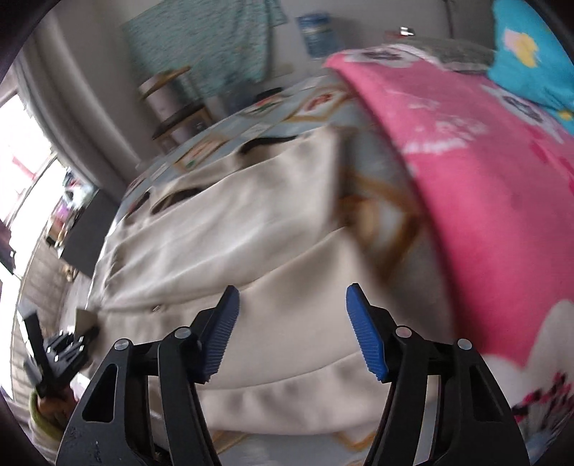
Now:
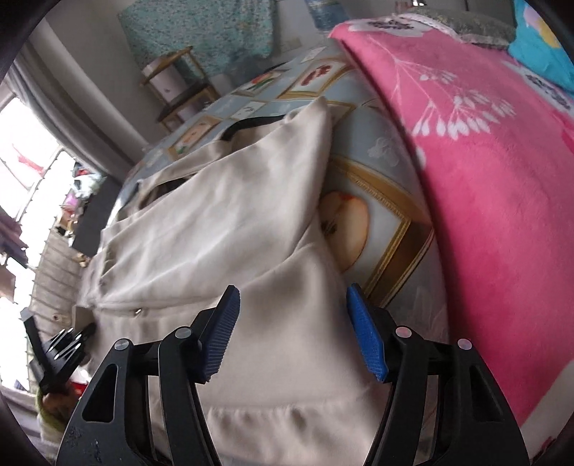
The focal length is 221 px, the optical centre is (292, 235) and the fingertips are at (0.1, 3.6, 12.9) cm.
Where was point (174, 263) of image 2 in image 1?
[199, 260]
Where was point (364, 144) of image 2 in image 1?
[367, 159]
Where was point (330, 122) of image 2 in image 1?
[342, 142]
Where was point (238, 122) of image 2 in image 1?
[253, 140]
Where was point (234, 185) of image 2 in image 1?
[258, 192]
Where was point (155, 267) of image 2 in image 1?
[176, 264]
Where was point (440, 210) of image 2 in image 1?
[431, 209]
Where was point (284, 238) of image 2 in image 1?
[311, 231]
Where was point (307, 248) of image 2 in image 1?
[332, 239]
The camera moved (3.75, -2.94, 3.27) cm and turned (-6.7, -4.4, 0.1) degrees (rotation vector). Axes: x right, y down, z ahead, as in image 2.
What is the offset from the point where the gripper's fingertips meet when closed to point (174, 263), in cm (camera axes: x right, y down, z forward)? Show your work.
In image 1: (199, 260)
Lens distortion: too large to triangulate
Estimated depth ≈ 20.5 cm
Right of the camera ≈ -12.3 cm
Down from the camera ≈ 3.0 cm
Offset = (right, down, depth) − fingertips = (-12.3, 3.0, 20.5) − (0.1, 3.6, 12.9) = (-12.4, -0.6, 7.6) cm
Between the fingers? no
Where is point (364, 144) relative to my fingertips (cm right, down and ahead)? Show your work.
In image 1: (367, 159)
Lens distortion: significant, but it mostly cancels in the depth
Without the rotation = (367, 159) rotated by (6.7, 4.4, -0.1) degrees = (391, 126)
Shift in x = 391 − 364 = 27 px
Pixels from centre = 391 − 292 = 99 px
Depth = (focal length × move right − pixels from centre × move ahead) / shift = (221 × 3.75 − 99 × 3.27) / 27 = (828.75 − 323.73) / 27 = 505.02 / 27 = 18.7 cm
Right of the camera ≈ 6.7 cm
Down from the camera ≈ -8.5 cm
Offset = (right, down, depth) − fingertips = (6.7, -8.5, 18.7) − (0.1, 3.6, 12.9) = (6.6, -12.1, 5.8) cm
Between the fingers? no
